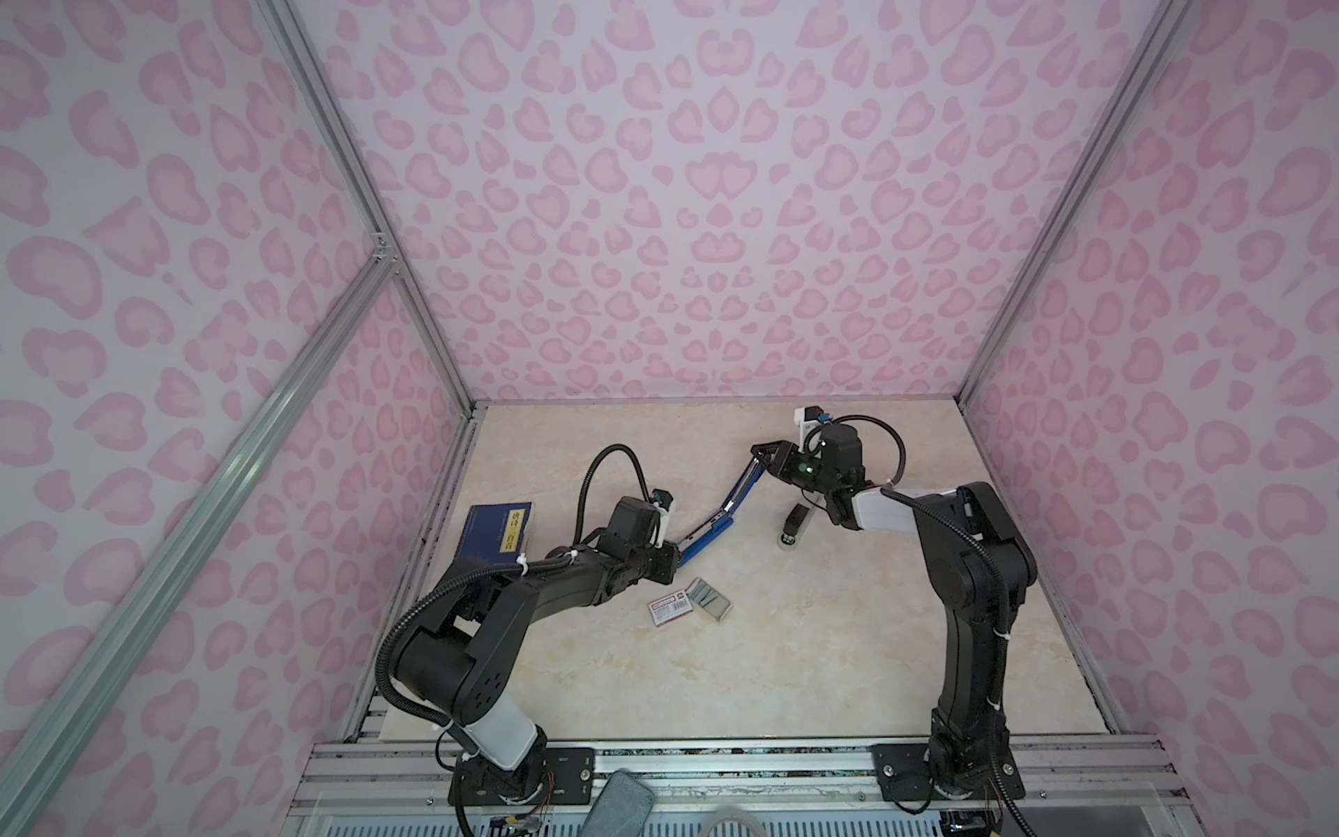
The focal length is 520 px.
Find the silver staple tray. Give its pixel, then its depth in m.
(699, 590), 0.927 m
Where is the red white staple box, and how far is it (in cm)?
(664, 609), 89.9 cm
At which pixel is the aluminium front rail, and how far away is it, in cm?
(1101, 772), 76.3 cm
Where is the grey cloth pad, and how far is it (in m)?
(623, 794), 0.705 m
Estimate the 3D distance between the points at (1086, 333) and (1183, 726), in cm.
61.7
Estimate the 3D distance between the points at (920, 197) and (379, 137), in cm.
90.1
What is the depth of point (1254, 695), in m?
0.660
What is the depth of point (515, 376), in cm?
120.2
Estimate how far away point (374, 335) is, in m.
0.930
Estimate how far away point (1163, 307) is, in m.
0.765
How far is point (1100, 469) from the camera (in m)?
0.889
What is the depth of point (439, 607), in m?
0.485
